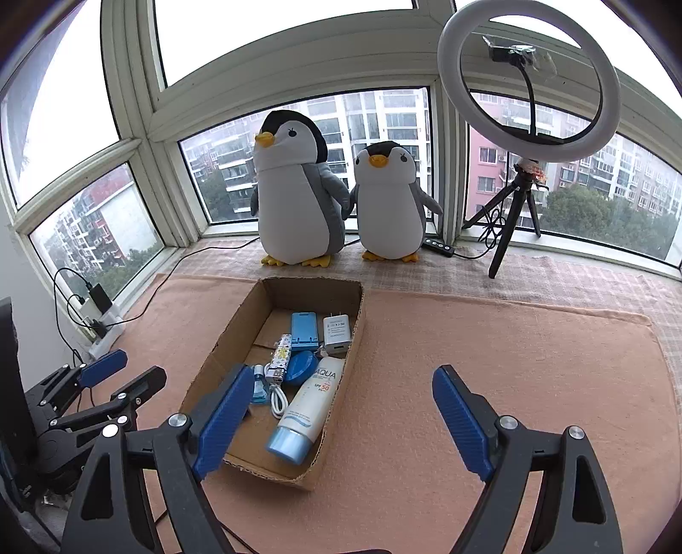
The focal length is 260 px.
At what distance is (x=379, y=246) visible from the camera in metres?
0.466

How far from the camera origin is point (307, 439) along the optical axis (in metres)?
0.237

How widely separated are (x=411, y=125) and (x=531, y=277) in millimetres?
364

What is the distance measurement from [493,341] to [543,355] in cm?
8.2

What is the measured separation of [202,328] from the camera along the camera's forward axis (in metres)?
0.427

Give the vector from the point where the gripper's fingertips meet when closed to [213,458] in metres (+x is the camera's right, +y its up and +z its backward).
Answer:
(-0.044, -0.018, 0.061)

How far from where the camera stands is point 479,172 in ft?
1.406

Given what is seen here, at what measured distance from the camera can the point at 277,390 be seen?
29.6cm

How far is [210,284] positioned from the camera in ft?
1.717

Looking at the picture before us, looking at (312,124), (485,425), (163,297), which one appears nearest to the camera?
(485,425)

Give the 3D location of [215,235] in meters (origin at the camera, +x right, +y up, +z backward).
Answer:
(-0.372, 0.175, -0.692)

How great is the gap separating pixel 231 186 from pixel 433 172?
508 mm

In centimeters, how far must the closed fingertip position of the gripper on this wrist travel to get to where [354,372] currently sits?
20.8

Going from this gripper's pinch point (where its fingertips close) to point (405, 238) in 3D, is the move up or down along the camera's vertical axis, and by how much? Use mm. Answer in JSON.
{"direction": "up", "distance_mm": 138}

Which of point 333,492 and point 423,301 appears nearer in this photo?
point 333,492

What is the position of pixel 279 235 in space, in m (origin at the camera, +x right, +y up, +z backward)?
(-0.118, 0.115, -0.480)

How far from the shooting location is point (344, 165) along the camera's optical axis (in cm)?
50.3

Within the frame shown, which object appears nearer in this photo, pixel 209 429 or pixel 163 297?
pixel 209 429

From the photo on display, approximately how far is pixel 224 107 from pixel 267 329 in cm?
46.0

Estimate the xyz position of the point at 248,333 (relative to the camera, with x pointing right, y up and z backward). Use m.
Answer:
(-0.139, -0.056, -0.369)

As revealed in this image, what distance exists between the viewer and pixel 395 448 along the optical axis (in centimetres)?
24.7

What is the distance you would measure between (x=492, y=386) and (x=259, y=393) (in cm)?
29.2

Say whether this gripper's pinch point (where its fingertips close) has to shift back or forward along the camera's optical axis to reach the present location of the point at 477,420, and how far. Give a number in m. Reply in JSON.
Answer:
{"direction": "back", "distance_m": 0.057}

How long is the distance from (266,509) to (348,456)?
11.3cm

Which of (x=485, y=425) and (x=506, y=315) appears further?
(x=506, y=315)

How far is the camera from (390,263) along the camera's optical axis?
0.484 meters

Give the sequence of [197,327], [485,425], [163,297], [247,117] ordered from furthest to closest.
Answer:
[163,297]
[247,117]
[197,327]
[485,425]
